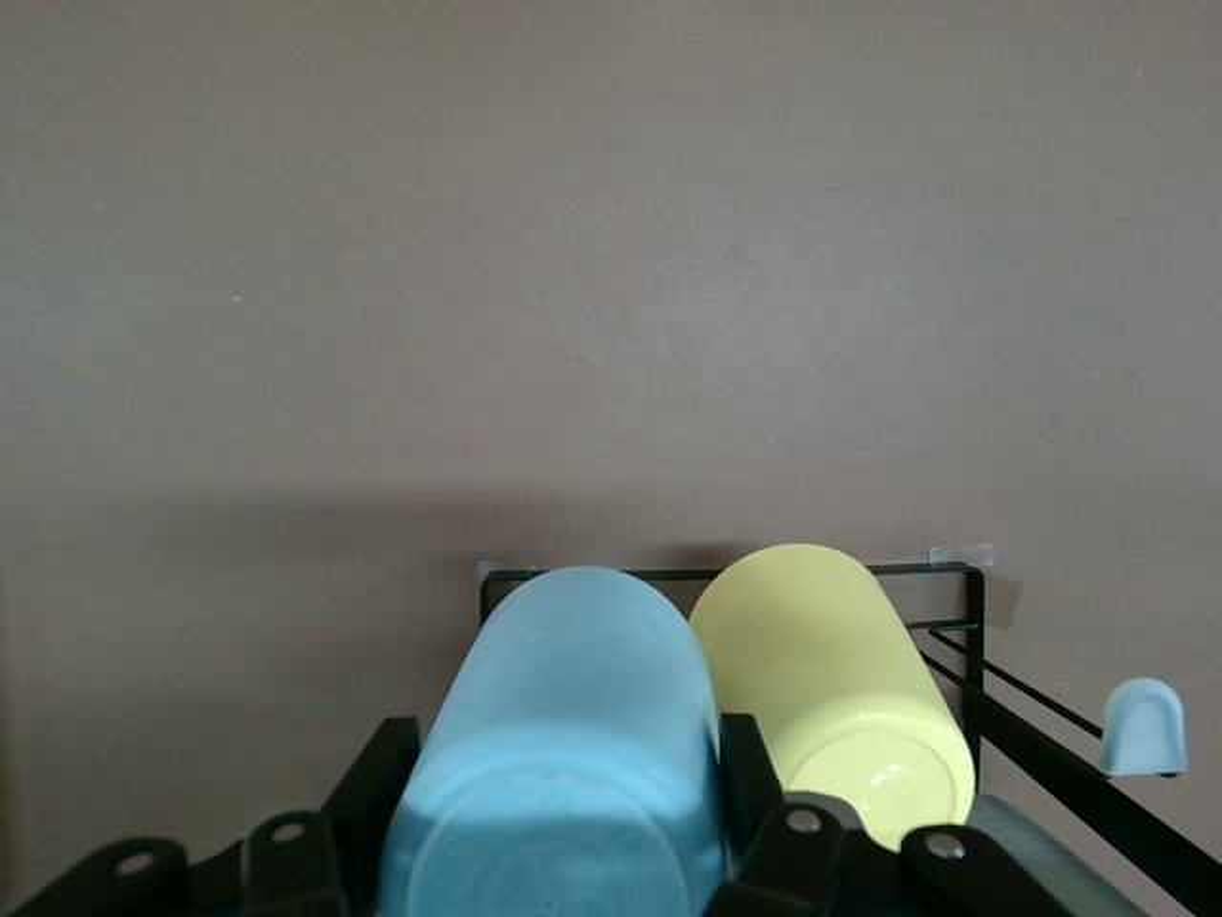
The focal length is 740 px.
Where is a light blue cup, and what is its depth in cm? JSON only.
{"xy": [562, 791], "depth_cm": 11.8}
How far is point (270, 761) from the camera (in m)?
0.34
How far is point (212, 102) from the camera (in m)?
0.32
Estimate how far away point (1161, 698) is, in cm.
35.2
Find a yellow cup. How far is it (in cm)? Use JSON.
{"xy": [812, 654], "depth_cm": 20.3}
